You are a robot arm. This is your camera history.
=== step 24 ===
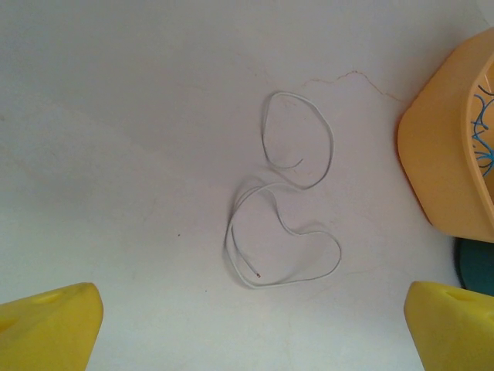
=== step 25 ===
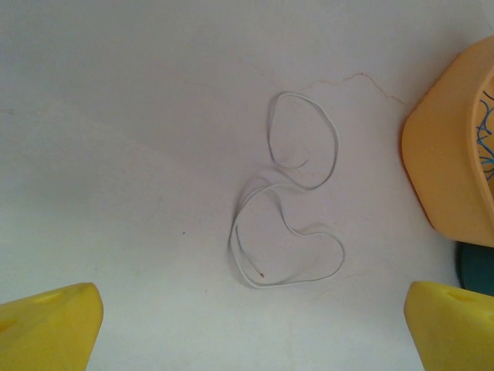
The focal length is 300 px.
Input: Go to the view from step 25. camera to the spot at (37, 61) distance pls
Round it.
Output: I'd estimate 5 inches.
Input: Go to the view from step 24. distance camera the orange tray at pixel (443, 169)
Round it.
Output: 10 inches from the camera.
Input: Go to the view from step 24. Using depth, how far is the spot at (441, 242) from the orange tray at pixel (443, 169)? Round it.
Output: Best guess: 4 inches.
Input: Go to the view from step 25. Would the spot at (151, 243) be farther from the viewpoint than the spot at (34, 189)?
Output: Yes.
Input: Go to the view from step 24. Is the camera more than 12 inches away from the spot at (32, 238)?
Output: No.
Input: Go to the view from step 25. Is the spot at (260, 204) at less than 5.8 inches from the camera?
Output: No.
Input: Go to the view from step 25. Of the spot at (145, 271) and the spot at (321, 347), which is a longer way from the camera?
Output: The spot at (321, 347) is further.
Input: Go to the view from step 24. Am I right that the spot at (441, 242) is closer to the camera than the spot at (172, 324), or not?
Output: No.
